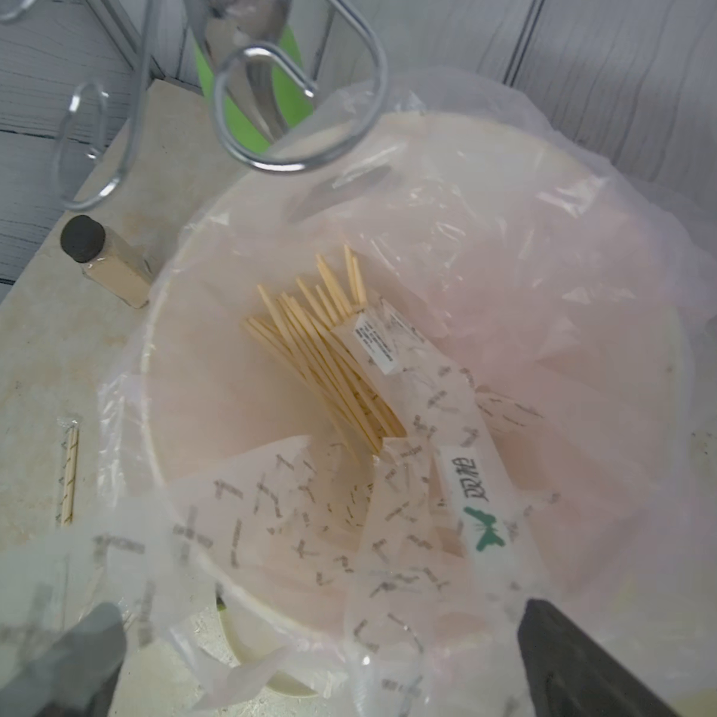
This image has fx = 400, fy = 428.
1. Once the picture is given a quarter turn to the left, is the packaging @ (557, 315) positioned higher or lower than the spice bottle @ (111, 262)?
Higher
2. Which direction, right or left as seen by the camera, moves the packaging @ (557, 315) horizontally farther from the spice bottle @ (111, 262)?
Right
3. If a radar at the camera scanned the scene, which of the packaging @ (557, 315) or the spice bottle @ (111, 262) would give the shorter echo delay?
The packaging
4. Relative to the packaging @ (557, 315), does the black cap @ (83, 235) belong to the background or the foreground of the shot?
The background
